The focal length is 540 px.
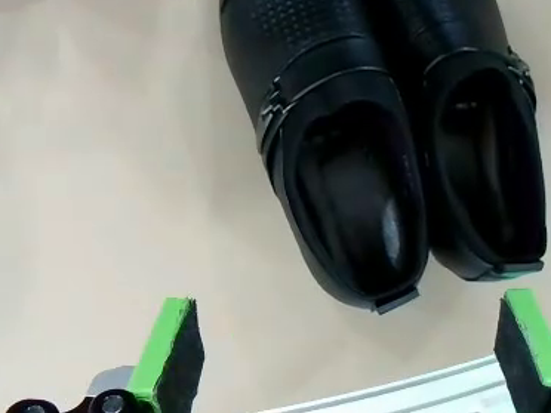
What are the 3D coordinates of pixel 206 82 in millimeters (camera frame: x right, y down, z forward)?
(-45, -79, 337)

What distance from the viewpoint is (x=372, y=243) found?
0.267m

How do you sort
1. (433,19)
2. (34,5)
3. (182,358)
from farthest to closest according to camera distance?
1. (34,5)
2. (433,19)
3. (182,358)

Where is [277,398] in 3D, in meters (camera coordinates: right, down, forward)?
(-0.001, 0.138, 0.369)

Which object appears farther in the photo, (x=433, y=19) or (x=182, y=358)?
(x=433, y=19)

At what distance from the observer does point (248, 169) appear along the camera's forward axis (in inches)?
13.61

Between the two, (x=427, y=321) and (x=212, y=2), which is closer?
(x=212, y=2)

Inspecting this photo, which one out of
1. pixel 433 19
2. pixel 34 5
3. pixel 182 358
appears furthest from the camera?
pixel 34 5

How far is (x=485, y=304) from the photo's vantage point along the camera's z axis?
0.361 m

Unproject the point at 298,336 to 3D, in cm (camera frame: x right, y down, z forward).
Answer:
(1.4, 8.9, 36.2)

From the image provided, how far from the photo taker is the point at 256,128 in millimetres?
283

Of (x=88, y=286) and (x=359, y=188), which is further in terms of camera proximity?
(x=88, y=286)

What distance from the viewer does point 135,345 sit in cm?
36.2

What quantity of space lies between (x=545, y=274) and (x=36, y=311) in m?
0.370

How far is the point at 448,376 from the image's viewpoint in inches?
20.19

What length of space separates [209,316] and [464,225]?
184mm

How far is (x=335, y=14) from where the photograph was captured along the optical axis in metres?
0.265

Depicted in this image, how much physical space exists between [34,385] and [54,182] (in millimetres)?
156

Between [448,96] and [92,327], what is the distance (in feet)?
0.914

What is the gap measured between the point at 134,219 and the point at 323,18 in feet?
0.589

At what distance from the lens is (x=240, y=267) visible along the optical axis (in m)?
0.355

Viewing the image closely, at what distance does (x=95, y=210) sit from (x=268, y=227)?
0.383ft

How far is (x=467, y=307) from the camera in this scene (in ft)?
1.185
